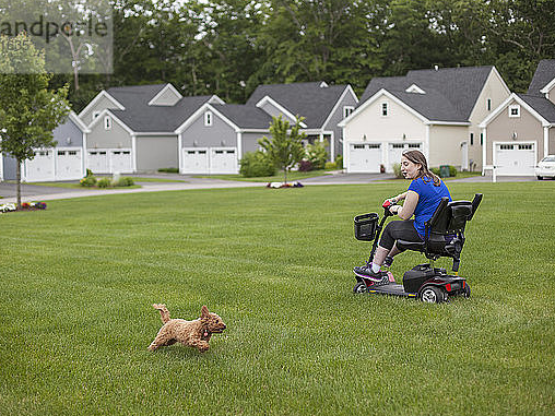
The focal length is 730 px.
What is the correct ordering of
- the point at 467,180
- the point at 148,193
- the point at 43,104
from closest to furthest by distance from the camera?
the point at 43,104 < the point at 148,193 < the point at 467,180

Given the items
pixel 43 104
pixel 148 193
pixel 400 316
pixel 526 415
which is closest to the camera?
pixel 526 415

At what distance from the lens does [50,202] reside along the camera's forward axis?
99.9 feet

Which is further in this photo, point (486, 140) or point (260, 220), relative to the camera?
point (486, 140)

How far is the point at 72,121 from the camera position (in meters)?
53.4

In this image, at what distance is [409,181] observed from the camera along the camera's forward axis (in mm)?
38174

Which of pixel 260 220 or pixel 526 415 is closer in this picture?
pixel 526 415

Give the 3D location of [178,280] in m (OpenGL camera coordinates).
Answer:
(-1.41, -1.03, -10.45)

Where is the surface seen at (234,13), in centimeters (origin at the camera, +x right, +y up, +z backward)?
(-469, 2114, -7960)

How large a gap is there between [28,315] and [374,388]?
4.58 metres

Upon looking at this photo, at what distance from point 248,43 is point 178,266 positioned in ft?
231

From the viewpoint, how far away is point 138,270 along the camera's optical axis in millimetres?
11406

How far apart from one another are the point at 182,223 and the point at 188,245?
4.49 metres

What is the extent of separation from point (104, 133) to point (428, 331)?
5422cm

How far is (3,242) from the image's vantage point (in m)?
15.8

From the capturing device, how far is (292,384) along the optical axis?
19.4ft

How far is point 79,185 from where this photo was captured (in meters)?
44.1

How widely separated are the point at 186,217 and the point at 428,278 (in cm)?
1249

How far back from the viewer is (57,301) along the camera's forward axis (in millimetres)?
9201

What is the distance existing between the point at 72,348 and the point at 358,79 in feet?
224

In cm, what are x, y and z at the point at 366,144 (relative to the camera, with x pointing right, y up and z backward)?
(616, 438, -5060)

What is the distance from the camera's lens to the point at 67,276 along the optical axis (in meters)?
11.0

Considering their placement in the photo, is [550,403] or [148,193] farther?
[148,193]
